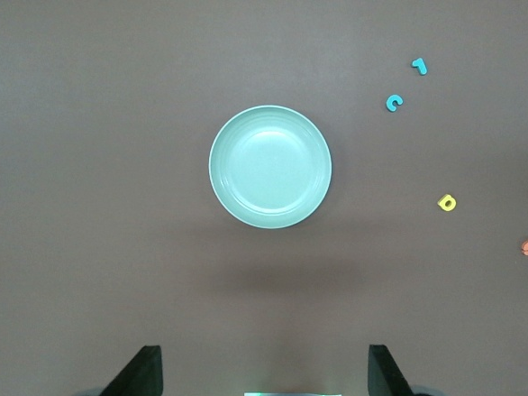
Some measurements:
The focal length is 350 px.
Find: distance between gripper tips and the green plate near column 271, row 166. Give it in cm. Number only.
44.2

